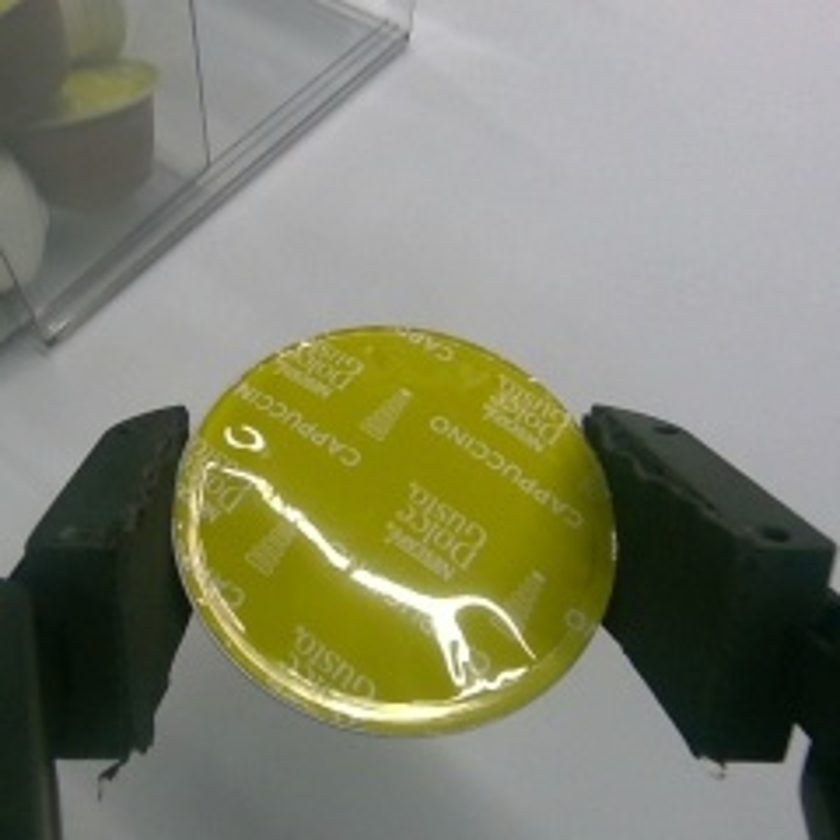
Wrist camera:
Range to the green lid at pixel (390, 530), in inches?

3.4 in

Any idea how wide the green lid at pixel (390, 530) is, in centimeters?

5.0 cm

